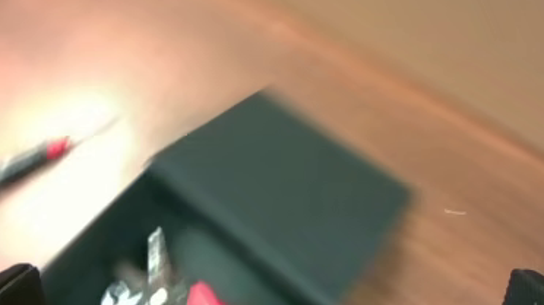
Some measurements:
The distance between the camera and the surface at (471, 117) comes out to 54.4 centimeters.
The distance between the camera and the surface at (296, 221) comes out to 41.8 centimeters.
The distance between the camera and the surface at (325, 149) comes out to 50.3 centimeters.
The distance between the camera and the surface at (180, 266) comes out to 46.0 centimeters.
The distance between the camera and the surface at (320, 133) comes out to 52.3 centimeters.
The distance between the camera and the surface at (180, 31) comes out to 58.9 centimeters.
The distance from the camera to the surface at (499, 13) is 42.0 centimeters.
